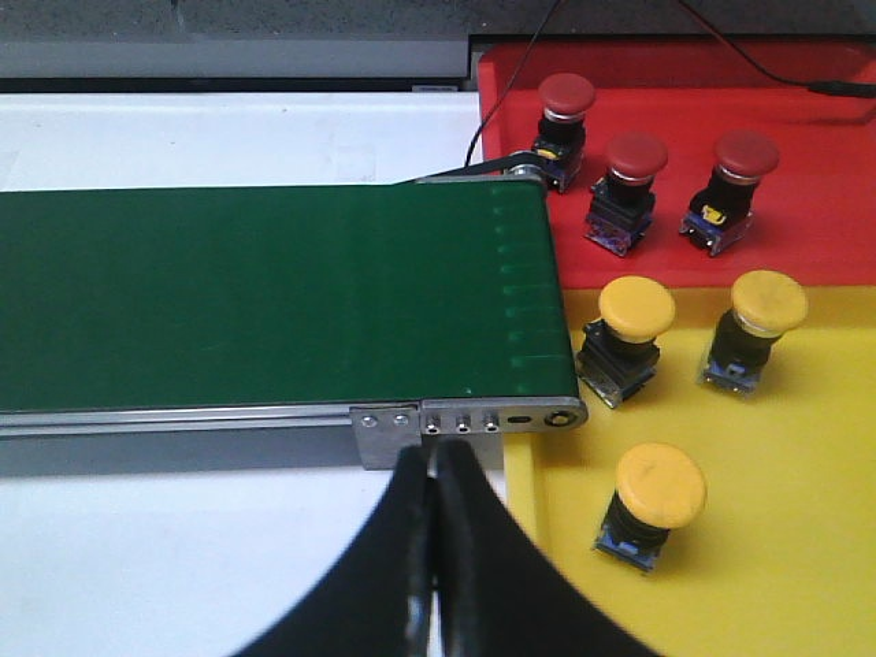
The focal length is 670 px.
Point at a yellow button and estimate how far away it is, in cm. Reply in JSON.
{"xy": [661, 485], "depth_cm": 28.6}
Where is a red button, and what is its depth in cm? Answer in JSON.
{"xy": [746, 153], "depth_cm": 40.5}
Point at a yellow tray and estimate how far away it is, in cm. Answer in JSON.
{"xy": [771, 574], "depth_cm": 33.4}
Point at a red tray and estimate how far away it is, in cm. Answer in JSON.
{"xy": [686, 92], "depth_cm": 56.4}
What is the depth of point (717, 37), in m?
0.50
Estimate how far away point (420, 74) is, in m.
0.58
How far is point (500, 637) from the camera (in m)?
0.06
